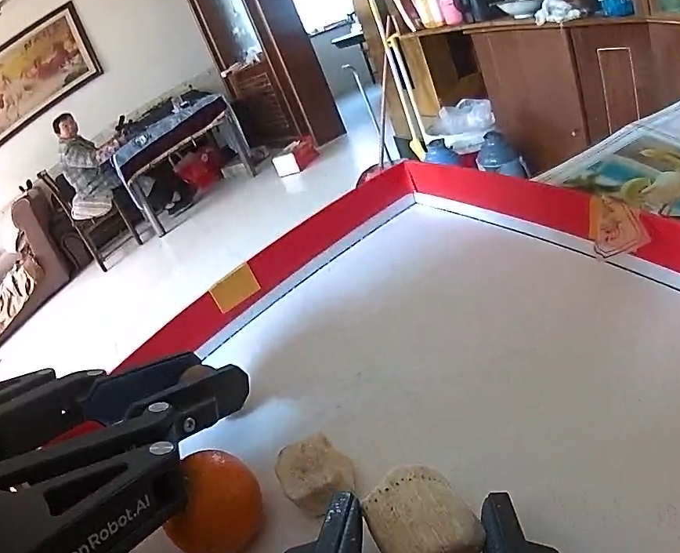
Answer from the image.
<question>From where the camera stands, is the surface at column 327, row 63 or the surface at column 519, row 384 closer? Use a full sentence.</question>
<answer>The nearer to the camera, of the surface at column 327, row 63 and the surface at column 519, row 384, is the surface at column 519, row 384.</answer>
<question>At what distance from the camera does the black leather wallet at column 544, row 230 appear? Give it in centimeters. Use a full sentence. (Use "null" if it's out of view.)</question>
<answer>null</answer>
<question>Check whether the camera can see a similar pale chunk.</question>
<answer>Yep</answer>
